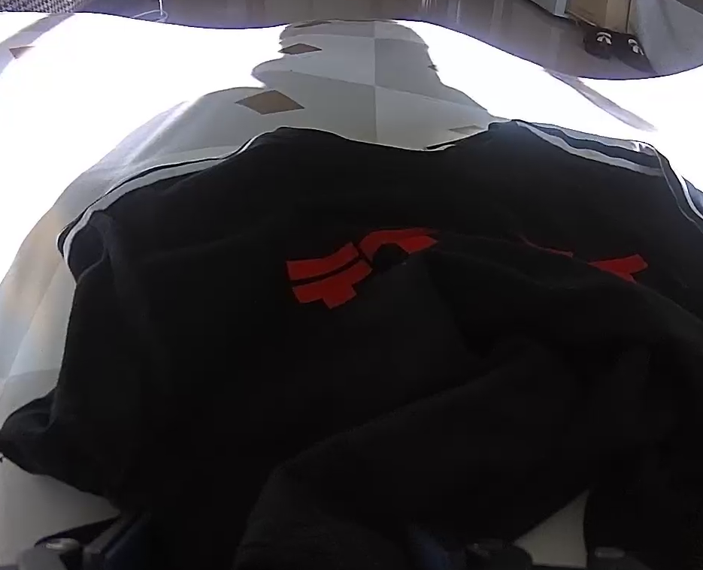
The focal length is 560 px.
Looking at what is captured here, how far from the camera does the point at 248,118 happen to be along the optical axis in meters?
0.412

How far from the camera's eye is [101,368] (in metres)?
0.180

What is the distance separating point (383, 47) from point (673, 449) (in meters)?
0.577

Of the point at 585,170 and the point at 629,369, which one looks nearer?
the point at 629,369

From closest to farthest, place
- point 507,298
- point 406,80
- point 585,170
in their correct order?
1. point 507,298
2. point 585,170
3. point 406,80

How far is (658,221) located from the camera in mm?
326

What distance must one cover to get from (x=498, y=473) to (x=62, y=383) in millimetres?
147

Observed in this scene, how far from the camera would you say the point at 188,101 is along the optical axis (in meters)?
0.481

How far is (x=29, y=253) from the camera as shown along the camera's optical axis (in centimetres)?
30.1

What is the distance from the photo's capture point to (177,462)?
16.9 centimetres

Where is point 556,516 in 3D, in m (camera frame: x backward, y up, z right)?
(-0.160, -0.070, 0.068)

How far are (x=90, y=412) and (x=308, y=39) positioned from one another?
22.57 inches

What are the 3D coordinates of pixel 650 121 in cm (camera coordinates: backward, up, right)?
(-66.1, 23.6, 40.5)

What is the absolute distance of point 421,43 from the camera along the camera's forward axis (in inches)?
26.49

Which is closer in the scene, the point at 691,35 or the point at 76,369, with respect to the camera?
the point at 76,369

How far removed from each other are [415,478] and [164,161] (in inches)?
11.43

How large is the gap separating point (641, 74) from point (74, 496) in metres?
2.144

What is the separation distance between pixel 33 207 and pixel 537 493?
0.375 metres

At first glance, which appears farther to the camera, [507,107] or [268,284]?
[507,107]

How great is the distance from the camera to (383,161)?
0.307 metres

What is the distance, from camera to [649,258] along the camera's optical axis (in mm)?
300

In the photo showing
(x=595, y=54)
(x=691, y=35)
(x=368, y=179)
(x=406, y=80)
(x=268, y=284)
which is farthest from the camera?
(x=595, y=54)

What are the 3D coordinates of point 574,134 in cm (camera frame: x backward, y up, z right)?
(-40.0, 12.1, 17.2)
